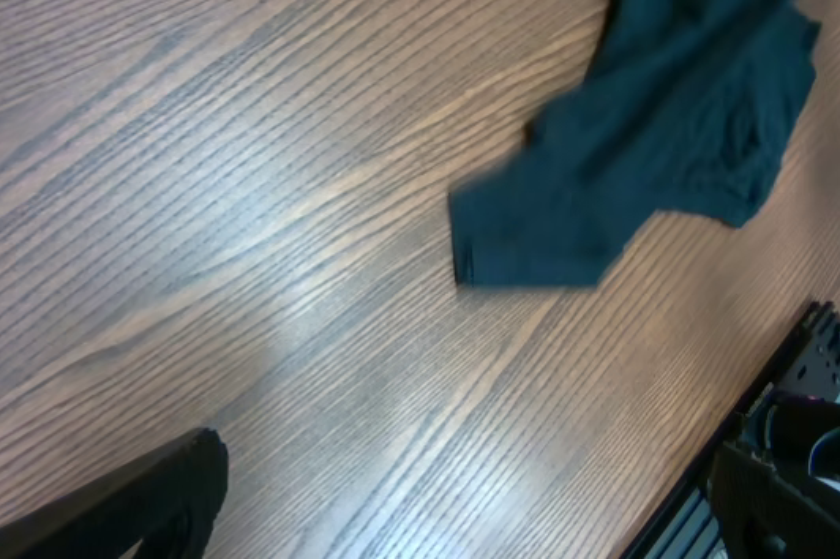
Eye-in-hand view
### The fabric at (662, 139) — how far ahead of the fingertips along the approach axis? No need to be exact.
39 cm more.

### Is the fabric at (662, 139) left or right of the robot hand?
Right for the fabric at (662, 139).

